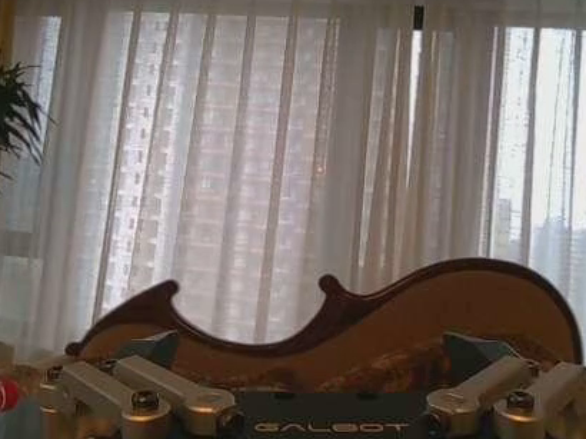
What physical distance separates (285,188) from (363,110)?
19.58 inches

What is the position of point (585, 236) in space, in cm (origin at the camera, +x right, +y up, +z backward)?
(123.3, -7.2, -236.5)

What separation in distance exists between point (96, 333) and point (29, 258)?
94.6 cm

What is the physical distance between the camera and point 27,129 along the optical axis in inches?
87.90

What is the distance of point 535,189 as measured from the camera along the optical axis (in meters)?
2.416

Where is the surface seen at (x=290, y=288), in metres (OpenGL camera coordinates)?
(-0.009, -0.304, -2.488)

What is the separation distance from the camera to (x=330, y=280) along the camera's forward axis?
1878 mm

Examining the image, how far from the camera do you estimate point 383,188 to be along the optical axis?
2491 millimetres

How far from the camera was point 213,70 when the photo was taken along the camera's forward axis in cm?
263.2

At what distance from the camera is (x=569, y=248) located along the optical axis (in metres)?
2.371

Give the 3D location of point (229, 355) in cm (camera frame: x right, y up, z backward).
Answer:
(-20.8, -44.4, -183.2)

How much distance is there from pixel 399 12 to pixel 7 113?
1.741m

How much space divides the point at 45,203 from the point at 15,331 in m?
0.622

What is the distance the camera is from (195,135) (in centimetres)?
261.0

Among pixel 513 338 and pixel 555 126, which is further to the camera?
pixel 555 126

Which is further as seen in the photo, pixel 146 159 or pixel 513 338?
pixel 146 159

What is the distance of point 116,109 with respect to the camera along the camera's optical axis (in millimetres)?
2676

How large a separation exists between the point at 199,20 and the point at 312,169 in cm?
91.5

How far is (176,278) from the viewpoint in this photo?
2.531 m

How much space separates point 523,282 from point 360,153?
38.77 inches
